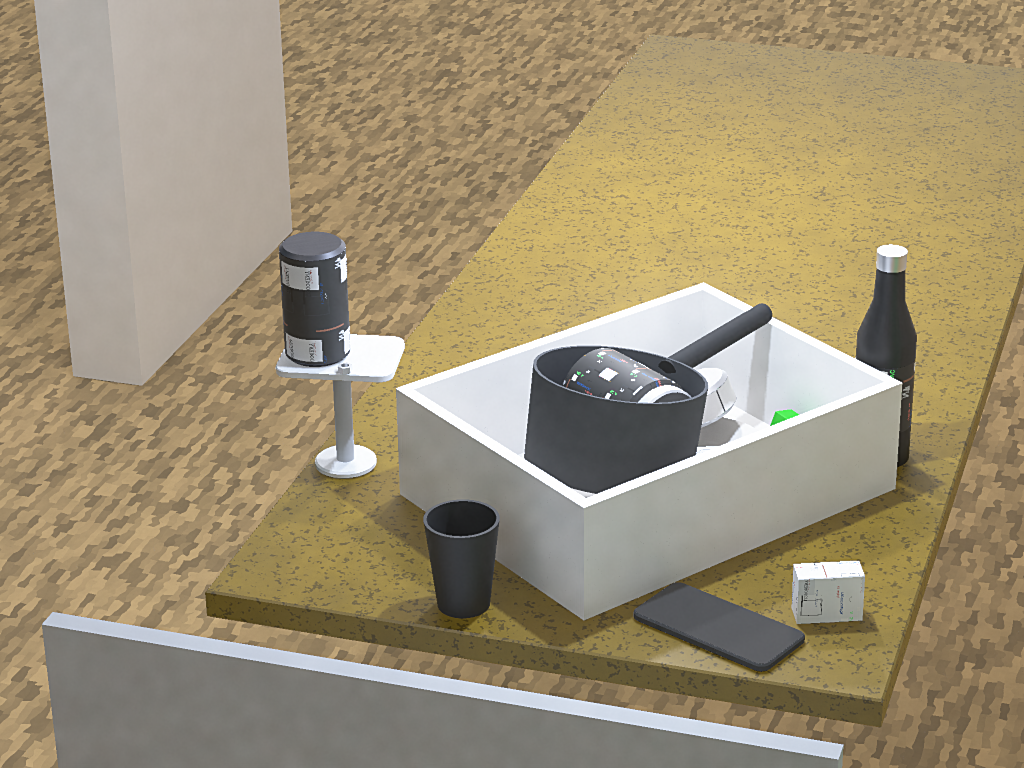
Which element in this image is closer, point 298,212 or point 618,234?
point 618,234

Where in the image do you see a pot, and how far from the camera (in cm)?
(618, 429), 235.1 cm

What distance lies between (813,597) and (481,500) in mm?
336

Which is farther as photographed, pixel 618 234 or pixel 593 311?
pixel 618 234

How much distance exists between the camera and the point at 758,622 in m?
2.307

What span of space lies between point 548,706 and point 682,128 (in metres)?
1.595

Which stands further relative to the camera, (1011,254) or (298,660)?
(1011,254)

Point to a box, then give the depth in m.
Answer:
(828, 592), 2.305 m

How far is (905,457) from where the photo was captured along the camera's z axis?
258.4 cm

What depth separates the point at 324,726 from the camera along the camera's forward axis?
203.9 cm

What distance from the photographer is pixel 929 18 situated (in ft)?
21.708

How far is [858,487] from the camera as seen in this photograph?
250.4 cm

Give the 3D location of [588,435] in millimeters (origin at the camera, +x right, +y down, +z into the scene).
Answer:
(72, 48, 2358)

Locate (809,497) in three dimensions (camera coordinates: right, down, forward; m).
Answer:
(0.291, 0.111, 2.463)

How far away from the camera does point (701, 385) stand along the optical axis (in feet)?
8.007

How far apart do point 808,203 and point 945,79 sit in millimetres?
504

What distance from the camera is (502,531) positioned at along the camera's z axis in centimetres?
240.2

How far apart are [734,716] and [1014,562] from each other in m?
0.661

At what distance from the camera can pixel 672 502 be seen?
234.5cm
